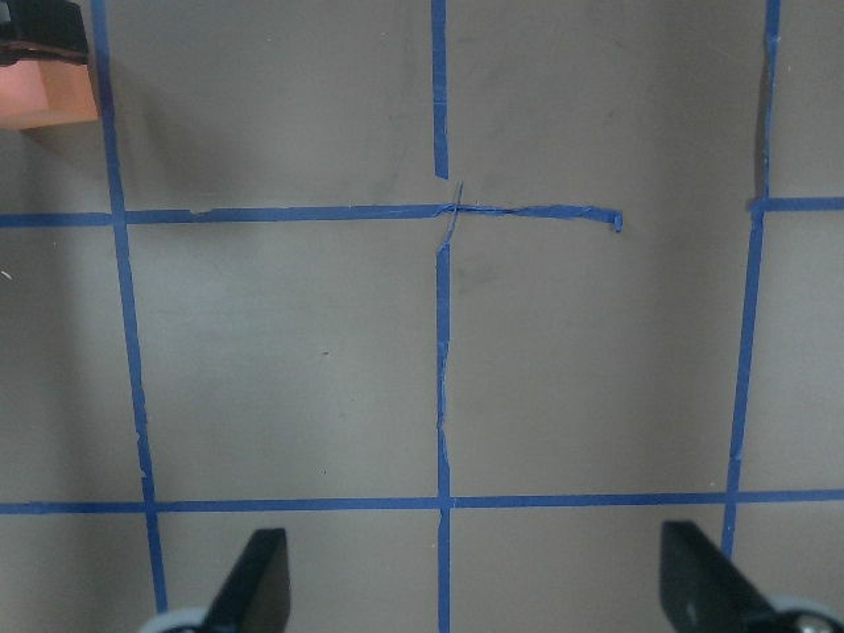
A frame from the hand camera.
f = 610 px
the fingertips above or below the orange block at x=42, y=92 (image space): below
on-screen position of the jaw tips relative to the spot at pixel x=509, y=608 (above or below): above
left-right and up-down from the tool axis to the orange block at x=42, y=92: left by 25.6 cm, up by 17.4 cm
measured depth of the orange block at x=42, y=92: 38.8 cm
